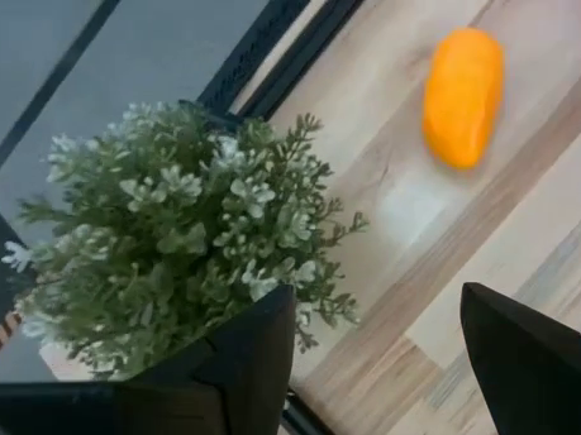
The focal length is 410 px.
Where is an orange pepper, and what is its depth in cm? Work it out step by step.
Location: (462, 96)
Opposite edges: (446, 164), (478, 30)
Span in the image = √((478 - 446)² + (164 - 30)²) = 138 px
Physical span ≈ 10.7 cm
Depth = focal length × physical span / span in the image = 410 × 10.7 / 138 = 31.8 cm
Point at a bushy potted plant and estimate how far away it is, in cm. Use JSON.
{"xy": [171, 240], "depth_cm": 18.1}
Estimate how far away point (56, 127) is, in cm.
160.3
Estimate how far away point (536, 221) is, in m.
0.328
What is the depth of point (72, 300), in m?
0.194
